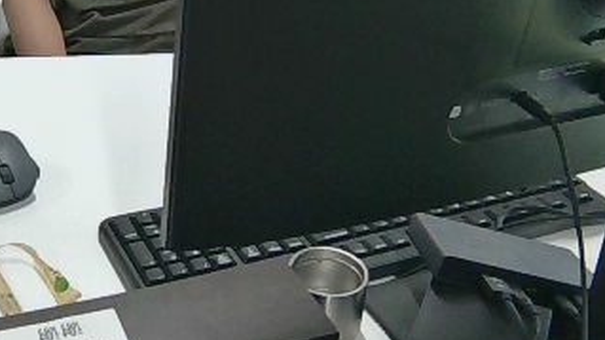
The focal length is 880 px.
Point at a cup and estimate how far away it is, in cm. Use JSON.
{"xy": [330, 272], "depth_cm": 64.7}
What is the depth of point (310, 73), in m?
0.470
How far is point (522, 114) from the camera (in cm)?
54.9
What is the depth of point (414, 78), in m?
0.495
